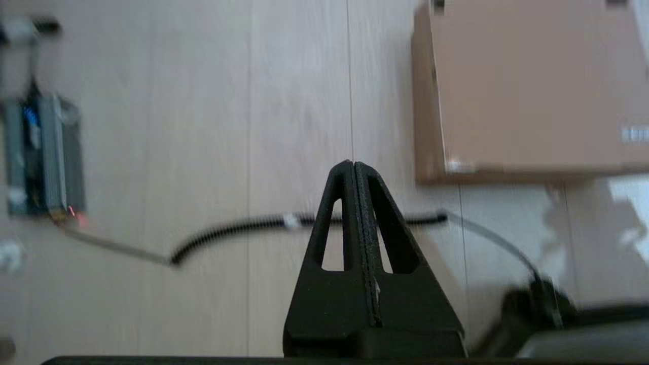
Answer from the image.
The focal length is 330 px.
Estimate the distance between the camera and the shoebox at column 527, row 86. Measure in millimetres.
530
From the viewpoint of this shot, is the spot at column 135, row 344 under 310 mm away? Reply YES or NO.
NO
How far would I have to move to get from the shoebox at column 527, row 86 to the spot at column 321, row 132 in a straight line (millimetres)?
371
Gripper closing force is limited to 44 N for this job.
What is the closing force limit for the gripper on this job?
44 N
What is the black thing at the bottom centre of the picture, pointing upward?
The gripper's fingers
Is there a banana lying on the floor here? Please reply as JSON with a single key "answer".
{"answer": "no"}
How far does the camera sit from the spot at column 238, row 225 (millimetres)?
656
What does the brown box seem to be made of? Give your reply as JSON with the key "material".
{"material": "cardboard"}
